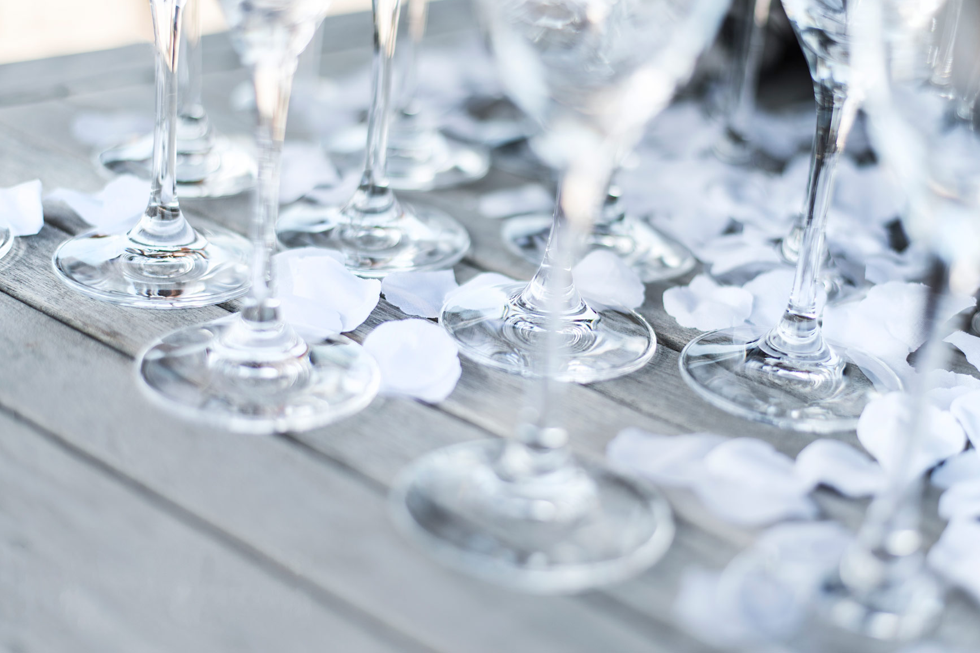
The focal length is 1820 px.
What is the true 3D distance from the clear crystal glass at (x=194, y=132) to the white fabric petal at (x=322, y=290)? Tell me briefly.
Around 14.6 centimeters.
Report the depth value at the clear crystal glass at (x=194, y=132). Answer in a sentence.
It's 66.0 centimeters away.
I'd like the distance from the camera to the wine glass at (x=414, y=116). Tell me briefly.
Somewhere near 71.6 centimeters.
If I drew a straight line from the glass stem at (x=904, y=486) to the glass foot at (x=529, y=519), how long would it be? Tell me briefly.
roughly 9.0 centimeters
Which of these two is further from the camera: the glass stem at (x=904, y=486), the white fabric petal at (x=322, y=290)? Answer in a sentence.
The white fabric petal is the farther one.
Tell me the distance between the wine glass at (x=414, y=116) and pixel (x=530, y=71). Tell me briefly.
Around 27.6 centimeters.
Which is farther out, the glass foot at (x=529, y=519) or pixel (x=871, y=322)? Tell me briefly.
Pixel (x=871, y=322), I'd say.
